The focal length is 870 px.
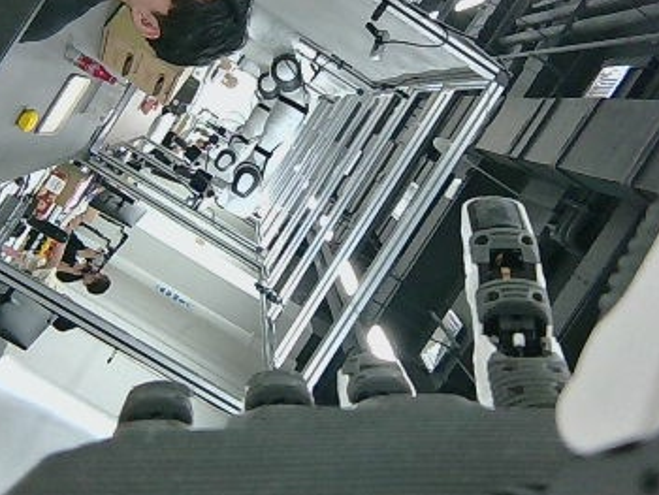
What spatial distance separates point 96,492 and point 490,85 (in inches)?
92.53

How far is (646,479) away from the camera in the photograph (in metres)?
0.075

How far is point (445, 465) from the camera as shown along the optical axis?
0.292 feet

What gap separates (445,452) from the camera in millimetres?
91

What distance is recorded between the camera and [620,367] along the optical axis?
8.4cm

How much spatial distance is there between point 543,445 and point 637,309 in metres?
0.017

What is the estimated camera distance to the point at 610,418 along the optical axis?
8.3 cm

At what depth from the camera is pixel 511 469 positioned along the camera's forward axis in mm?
87

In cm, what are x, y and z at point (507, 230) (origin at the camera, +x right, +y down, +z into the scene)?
(4.7, -0.5, 23.1)

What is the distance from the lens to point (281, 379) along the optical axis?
0.530 feet

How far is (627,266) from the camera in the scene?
0.089 meters

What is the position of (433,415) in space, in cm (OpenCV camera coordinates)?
(1.2, 1.9, 10.0)

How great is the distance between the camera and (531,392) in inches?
6.95

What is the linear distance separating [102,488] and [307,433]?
0.073 feet

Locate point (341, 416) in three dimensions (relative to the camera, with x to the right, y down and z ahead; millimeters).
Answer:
(1, 19, 102)
